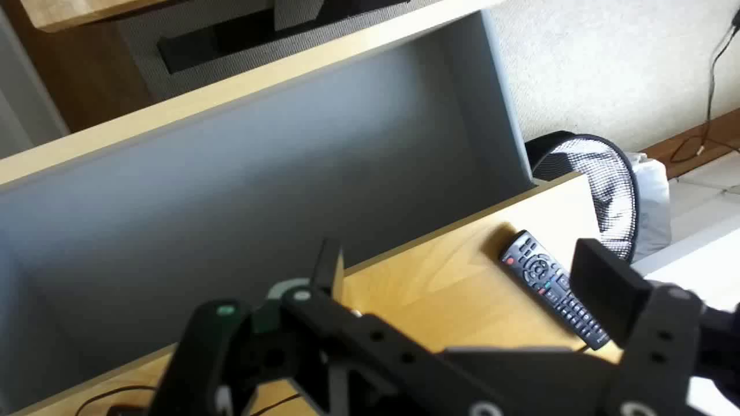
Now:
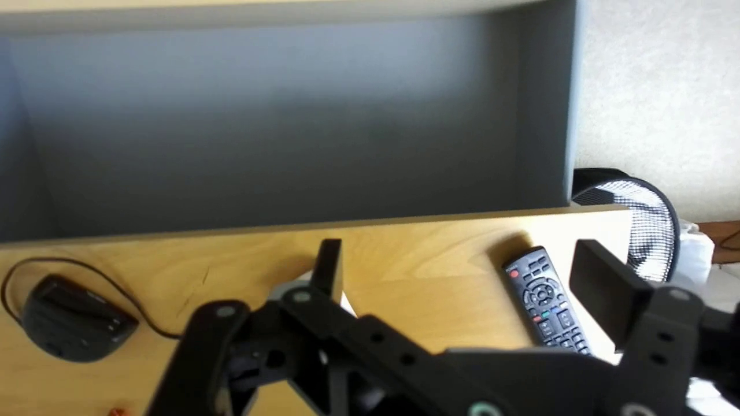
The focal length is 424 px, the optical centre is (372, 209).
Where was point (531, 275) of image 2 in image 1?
[524, 257]
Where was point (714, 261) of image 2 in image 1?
[670, 177]
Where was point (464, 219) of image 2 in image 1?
[453, 230]
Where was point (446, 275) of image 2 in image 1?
[454, 281]
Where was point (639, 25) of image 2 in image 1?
out of view
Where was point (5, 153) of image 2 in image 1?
[18, 308]
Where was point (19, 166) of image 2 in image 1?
[33, 315]
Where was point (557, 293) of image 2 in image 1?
[550, 264]
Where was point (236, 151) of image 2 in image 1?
[227, 231]
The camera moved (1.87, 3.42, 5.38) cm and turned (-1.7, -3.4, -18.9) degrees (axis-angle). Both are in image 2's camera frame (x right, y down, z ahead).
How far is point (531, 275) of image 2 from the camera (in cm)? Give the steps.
In image 1: (524, 257)
Lens distortion: small
Without the rotation = (524, 257) rotated by (1.7, 3.4, 18.9) degrees = (529, 297)
Parallax in y = 297 - 275 = 22 px
Pixels from centre = 297 - 209 = 88 px
Depth = (focal length * move down - pixels from centre * move ahead) / parallax = (424 * 3.42 - 88 * 5.38) / 22 = (1450.08 - 473.44) / 22 = 976.64 / 22 = 44.4 cm
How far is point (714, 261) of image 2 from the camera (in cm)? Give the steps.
In image 1: (670, 177)
Lens distortion: small
Without the rotation = (670, 177) rotated by (1.7, 3.4, 18.9) degrees = (705, 270)
Parallax in x = 705 - 714 = -9 px, too small to triangulate
Estimated depth ≈ 134.5 cm
